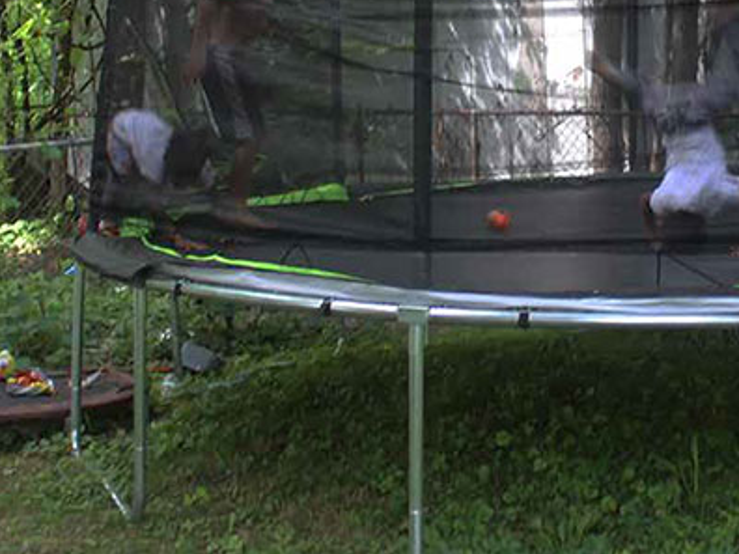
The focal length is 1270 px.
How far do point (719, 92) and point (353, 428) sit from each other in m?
1.66

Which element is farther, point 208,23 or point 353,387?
point 353,387

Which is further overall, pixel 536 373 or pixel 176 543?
pixel 536 373

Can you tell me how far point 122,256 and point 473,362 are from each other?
1.54 meters

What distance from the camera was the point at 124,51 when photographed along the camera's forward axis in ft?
14.0

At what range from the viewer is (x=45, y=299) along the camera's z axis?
6178 millimetres

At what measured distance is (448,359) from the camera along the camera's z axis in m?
5.08

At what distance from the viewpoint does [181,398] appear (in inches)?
199

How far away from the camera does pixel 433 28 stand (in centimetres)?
359

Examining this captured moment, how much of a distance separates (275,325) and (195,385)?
37.8 inches

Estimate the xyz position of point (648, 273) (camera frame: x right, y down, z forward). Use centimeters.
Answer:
(80, -1, 362)

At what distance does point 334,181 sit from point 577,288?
0.82m

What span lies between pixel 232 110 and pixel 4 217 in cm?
503

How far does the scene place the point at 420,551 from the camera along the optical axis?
10.9ft

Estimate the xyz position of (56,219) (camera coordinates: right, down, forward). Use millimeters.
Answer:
(-1972, -383, 8300)

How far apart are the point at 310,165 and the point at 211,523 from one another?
1076 mm

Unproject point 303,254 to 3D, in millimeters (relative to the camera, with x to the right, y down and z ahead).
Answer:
(-189, -69, 3750)

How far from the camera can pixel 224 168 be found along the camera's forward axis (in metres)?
3.99

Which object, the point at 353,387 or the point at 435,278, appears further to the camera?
the point at 353,387

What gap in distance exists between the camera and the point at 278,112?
3.89m

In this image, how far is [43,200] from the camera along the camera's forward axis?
8.66 metres
